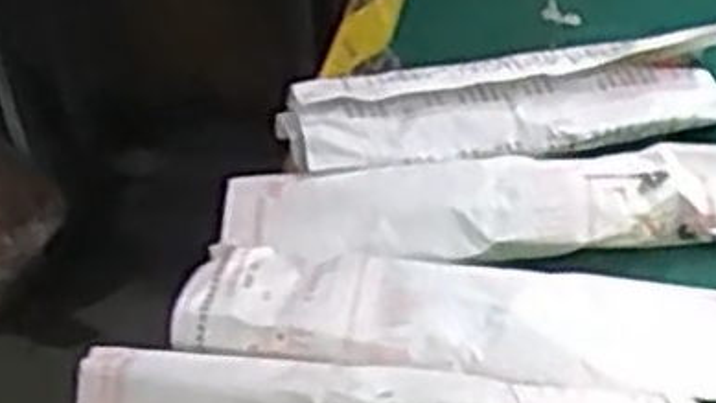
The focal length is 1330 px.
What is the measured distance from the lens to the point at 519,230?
71.3 centimetres

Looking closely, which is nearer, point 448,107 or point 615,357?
point 615,357

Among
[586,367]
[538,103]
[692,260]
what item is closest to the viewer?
[586,367]

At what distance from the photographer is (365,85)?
0.77 meters

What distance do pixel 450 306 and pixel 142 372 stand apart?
149 millimetres

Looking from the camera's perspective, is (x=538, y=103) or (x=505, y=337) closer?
(x=505, y=337)

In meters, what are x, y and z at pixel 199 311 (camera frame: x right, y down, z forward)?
(-0.077, 0.054, 0.652)

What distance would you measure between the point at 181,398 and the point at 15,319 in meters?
1.10

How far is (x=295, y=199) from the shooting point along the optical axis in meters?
0.74

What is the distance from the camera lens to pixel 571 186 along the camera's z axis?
28.76 inches

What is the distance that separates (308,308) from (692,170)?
233 millimetres

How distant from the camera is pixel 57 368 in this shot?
1.66 metres

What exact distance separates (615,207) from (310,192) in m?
0.17

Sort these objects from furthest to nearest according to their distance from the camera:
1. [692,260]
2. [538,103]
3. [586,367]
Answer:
1. [538,103]
2. [692,260]
3. [586,367]

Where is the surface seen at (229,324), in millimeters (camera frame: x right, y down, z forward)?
(-62, 59, 646)

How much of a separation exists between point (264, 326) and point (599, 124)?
0.25m

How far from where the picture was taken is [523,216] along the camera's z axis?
0.72 metres

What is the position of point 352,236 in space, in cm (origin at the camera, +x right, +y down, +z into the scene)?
(-0.3, 1.9, 70.8)

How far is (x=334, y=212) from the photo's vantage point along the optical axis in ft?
2.38

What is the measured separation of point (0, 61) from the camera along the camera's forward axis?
1.63 meters

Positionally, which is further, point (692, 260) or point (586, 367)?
point (692, 260)

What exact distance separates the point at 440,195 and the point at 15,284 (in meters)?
1.03

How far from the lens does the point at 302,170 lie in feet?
2.51
